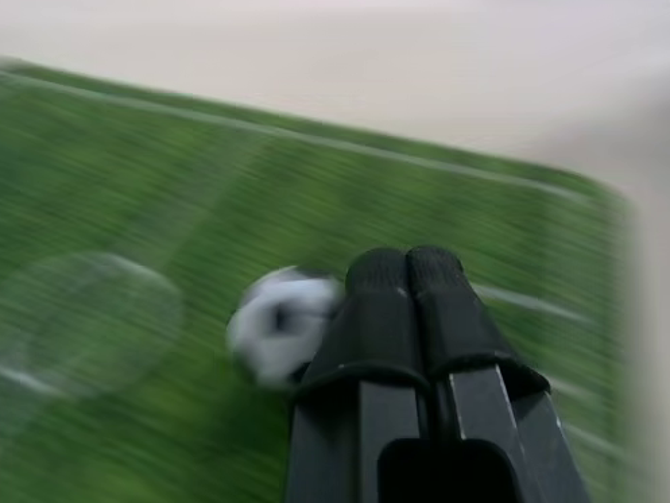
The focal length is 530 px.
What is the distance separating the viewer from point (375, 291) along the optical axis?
0.078m

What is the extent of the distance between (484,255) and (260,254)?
0.191ft

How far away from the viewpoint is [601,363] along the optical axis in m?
0.111

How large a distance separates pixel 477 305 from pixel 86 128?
162 mm

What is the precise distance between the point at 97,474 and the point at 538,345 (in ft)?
0.307

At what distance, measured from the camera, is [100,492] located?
0.103 meters

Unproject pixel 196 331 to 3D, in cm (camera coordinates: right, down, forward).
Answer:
(-3.1, 1.8, 12.1)

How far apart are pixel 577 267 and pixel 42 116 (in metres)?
0.185

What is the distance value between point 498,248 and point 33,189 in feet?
0.450

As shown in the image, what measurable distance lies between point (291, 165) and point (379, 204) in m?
0.033

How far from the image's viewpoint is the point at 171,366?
0.115m

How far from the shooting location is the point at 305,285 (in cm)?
10.6

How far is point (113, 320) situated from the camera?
0.127m

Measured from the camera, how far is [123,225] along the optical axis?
0.493ft

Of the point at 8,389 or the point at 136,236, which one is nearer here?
the point at 8,389

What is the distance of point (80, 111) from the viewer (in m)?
0.196

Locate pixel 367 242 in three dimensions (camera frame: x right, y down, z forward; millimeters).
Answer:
(9, -3, 141)

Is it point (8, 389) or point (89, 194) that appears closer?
point (8, 389)

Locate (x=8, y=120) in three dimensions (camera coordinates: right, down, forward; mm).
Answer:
(-115, -46, 192)

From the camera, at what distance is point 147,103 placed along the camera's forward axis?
0.200m

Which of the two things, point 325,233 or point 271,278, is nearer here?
point 271,278
